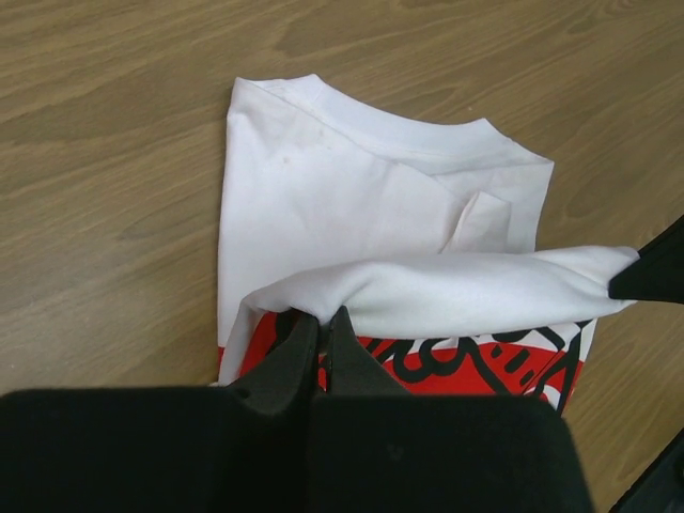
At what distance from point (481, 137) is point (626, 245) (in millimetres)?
195

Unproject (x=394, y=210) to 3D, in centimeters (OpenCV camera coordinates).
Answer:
(3.5, -3.6, 29.6)

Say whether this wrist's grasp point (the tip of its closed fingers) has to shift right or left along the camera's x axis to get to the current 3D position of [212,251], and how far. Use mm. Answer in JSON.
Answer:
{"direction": "left", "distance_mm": 75}

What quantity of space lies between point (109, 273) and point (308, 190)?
128 millimetres

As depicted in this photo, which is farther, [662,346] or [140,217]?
[662,346]

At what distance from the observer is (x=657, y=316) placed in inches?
16.15

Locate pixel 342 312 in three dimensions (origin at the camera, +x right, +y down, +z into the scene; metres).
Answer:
(-0.001, 0.016, 0.135)

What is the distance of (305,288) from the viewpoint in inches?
5.76

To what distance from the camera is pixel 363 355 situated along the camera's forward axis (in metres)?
0.097

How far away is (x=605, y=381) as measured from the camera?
0.380m

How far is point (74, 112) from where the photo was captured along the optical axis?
0.757 ft

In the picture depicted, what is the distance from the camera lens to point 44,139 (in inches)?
8.85

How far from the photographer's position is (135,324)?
23.9cm

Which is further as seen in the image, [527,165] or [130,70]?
[527,165]

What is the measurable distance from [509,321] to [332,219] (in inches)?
5.22

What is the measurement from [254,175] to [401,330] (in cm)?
14.2

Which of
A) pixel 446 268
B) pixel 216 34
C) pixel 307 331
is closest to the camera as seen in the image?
pixel 307 331

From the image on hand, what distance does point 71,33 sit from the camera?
9.09 inches

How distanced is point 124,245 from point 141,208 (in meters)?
0.023

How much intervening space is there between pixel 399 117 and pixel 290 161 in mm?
92

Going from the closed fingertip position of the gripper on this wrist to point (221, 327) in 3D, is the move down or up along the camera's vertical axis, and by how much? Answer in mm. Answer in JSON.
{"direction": "down", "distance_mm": 21}

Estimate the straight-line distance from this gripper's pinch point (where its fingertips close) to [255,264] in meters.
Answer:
0.126

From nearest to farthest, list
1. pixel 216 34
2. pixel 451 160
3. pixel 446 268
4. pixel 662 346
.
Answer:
pixel 446 268
pixel 216 34
pixel 451 160
pixel 662 346

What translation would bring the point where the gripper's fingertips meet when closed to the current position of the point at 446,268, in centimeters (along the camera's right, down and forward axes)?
(5.1, -1.6, 3.6)

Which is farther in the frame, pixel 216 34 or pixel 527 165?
pixel 527 165

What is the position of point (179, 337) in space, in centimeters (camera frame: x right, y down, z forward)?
(-9.8, 4.5, 24.7)

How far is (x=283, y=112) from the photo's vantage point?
10.51 inches
